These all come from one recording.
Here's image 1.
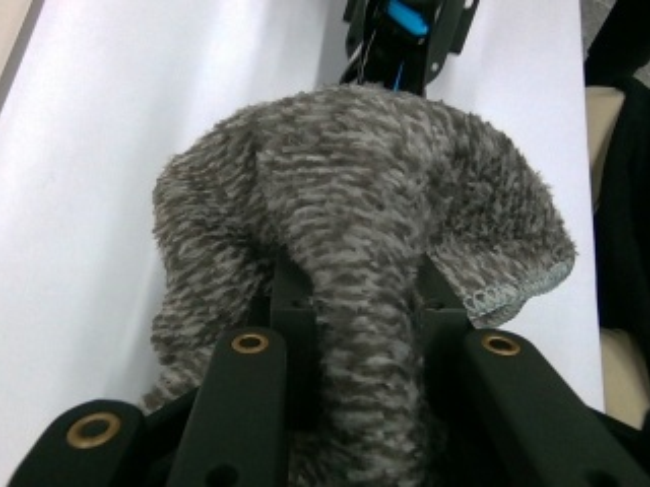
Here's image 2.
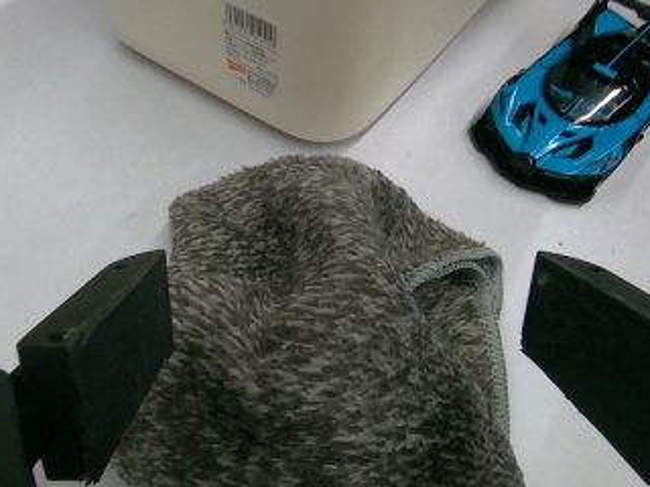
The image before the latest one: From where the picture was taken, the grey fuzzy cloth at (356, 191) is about 8.3 cm away.
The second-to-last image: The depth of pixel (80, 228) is 18.8 cm.
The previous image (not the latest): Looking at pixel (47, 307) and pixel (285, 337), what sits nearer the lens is pixel (285, 337).
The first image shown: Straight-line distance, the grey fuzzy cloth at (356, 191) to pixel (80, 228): 15.5 cm.
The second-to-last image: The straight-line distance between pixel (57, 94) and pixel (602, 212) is 33.6 cm.
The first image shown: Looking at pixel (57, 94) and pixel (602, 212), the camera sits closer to pixel (57, 94).
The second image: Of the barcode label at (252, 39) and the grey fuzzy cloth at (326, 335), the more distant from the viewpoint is the barcode label.
